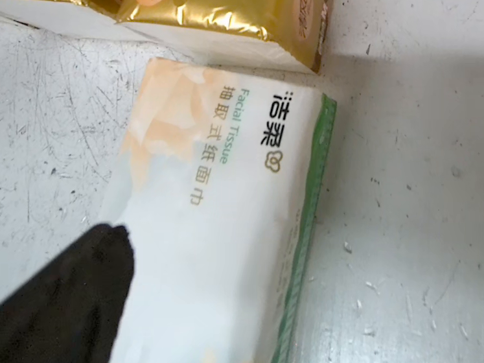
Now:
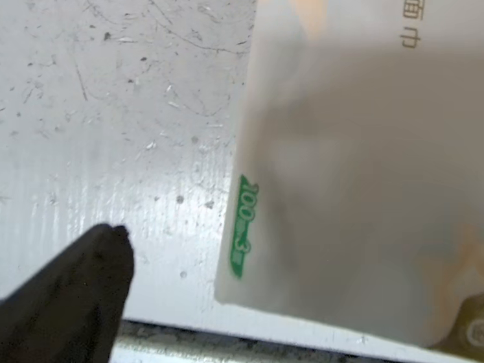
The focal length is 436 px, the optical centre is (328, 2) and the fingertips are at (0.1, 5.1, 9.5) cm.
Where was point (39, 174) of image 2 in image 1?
out of view
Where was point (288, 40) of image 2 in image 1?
[122, 191]
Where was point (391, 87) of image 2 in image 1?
[178, 234]
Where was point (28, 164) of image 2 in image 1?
out of view
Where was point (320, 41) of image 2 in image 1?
[141, 194]
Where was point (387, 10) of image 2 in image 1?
[186, 174]
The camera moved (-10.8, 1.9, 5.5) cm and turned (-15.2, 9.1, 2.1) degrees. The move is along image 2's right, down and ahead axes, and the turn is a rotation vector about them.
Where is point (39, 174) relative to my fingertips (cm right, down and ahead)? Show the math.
Match in image 1: out of view, so can't triangulate
Estimated depth: about 19.8 cm
Right of the camera: about -13.2 cm
Down from the camera: about 7.3 cm
Offset = (right, down, depth) - fingertips = (-13.2, 7.3, 19.8) - (0.1, 5.1, 9.5) = (-13.3, 2.2, 10.3) cm
Between the fingers? no
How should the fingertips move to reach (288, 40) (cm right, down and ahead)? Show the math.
Match in image 1: (122, 191)
Lens distortion: small
With the camera's turn undone = (122, 191) rotated by (15.2, -9.1, -2.1) degrees = (56, 84)
Shift in x = 56 - 288 = -232 px
Pixels from centre = 56 - 328 = -272 px
Depth = (focal length * move right - pixels from centre * move ahead) / shift = (436 * (-10.8) - (-272) * 5.5) / (-232) = (-4708.8 - (-1496)) / (-232) = -3212.8 / (-232) = 13.8 cm
Right of the camera = (x - centre x) * depth / focal length = (288 - 328) * 13.8 / 436 = -1.3 cm
Down from the camera = (y - centre y) * depth / focal length = (40 - 2) * 13.8 / 436 = 1.2 cm
Offset = (right, down, depth) - fingertips = (-1.3, 1.2, 13.8) - (0.1, 5.1, 9.5) = (-1.4, -3.9, 4.3) cm
Between the fingers? no
